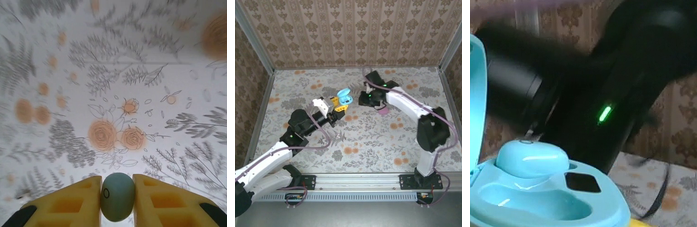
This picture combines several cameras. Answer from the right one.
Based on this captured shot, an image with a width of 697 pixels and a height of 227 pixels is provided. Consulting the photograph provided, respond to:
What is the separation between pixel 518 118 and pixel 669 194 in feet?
1.61

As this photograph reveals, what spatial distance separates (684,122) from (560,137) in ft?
1.93

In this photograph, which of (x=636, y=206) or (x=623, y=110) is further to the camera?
(x=636, y=206)

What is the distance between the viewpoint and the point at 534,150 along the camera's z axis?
0.10 meters

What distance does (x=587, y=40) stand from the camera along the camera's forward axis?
0.83 m

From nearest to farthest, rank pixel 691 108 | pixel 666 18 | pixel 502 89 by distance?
pixel 666 18 < pixel 502 89 < pixel 691 108

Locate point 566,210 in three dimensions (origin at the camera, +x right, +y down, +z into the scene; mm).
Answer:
(-4, 22, 81)

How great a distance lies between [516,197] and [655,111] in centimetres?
74.1

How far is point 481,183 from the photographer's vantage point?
0.08m

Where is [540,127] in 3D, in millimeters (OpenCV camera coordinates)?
(-30, 10, 244)

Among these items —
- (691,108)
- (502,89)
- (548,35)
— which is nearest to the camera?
(502,89)

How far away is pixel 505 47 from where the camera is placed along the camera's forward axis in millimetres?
220

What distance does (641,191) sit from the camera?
66.4 cm

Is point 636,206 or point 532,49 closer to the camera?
point 532,49

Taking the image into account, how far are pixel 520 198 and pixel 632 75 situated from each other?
0.14 metres

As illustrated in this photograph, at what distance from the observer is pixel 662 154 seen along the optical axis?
0.83 meters

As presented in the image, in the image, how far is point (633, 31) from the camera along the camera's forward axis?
0.20 meters

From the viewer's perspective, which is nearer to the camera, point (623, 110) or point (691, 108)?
point (623, 110)

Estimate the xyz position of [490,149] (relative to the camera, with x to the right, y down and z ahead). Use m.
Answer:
(-0.231, 0.089, 0.856)

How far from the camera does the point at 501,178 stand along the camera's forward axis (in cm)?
8.7

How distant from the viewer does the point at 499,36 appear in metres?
0.22

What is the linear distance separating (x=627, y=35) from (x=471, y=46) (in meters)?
0.13
